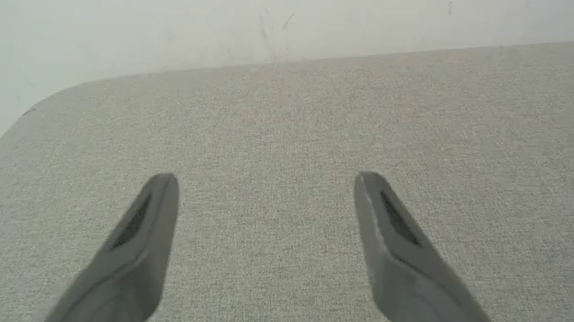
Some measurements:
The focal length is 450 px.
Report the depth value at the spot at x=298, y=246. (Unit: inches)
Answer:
11.3
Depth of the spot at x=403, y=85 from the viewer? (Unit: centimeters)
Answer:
42.7
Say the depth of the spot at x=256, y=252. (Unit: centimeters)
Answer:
28.8
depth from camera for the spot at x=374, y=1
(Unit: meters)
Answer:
0.611
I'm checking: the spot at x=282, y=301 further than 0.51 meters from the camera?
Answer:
no
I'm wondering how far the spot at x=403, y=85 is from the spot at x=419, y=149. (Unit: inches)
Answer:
4.3
